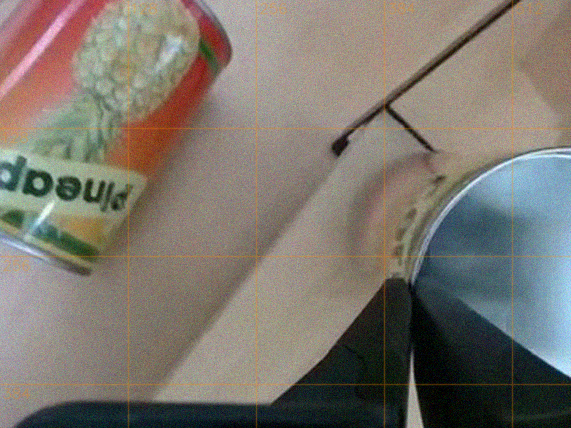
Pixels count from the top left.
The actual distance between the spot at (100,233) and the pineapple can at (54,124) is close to 4 cm.
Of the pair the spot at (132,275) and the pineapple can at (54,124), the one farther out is the spot at (132,275).
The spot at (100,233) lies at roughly 18 cm from the camera.
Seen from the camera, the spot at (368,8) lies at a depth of 26 cm.
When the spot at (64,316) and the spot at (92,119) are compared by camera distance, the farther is the spot at (64,316).
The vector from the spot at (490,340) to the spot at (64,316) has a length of 19 cm.
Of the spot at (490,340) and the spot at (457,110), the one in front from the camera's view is the spot at (490,340).
